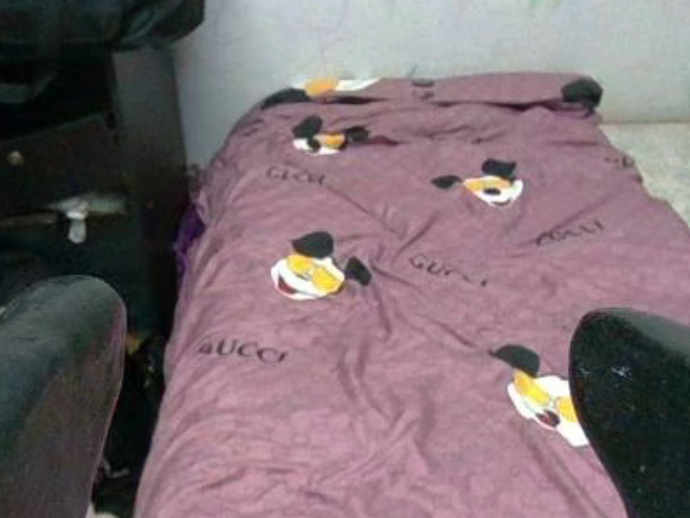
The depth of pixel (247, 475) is 0.58 meters.
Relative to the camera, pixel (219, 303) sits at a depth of 0.82 meters.
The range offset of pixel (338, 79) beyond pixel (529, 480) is 0.77 meters.
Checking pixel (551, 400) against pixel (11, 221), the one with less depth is pixel (551, 400).
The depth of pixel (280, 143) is 1.19 meters.
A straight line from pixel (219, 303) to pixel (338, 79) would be 0.66 meters long.
